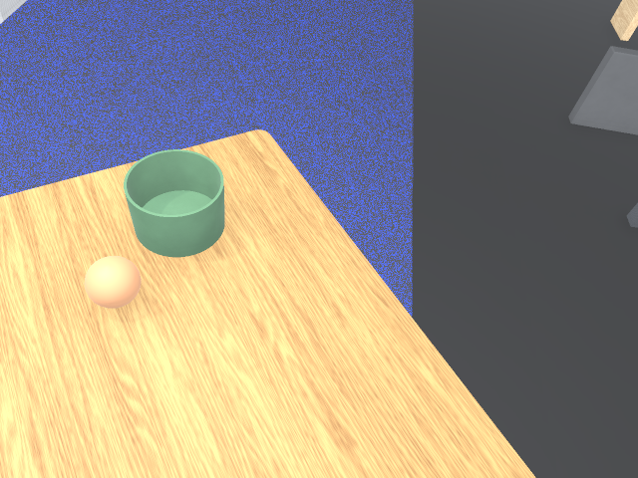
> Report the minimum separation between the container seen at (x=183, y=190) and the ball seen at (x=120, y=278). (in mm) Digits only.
42
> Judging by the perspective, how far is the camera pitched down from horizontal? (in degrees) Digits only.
49
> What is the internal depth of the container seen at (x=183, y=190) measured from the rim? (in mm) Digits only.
67
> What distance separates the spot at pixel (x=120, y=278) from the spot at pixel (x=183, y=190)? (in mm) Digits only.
187
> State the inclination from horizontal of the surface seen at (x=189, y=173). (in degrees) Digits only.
90
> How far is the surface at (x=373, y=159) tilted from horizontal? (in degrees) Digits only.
0
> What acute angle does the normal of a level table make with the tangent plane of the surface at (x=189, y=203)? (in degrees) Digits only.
90
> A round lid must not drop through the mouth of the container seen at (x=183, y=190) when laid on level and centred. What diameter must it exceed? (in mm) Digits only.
107
